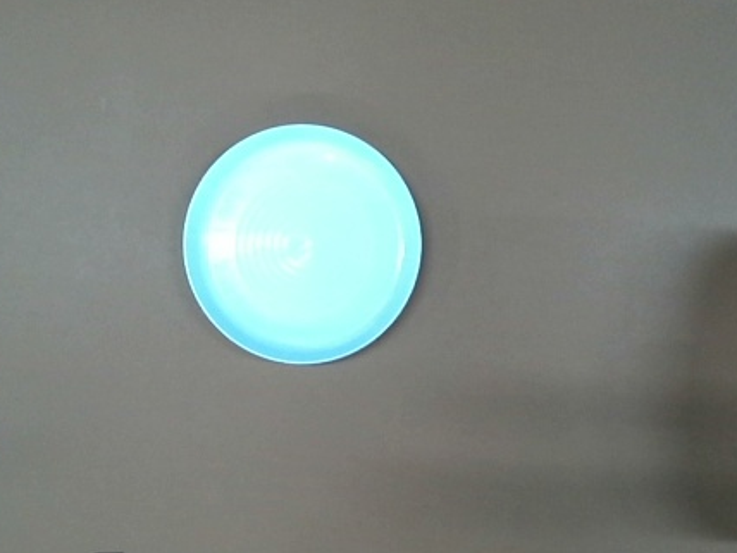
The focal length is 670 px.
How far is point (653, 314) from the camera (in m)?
0.543
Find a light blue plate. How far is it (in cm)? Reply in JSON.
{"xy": [300, 226], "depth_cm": 52.7}
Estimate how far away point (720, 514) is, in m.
0.553
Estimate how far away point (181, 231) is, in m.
0.537
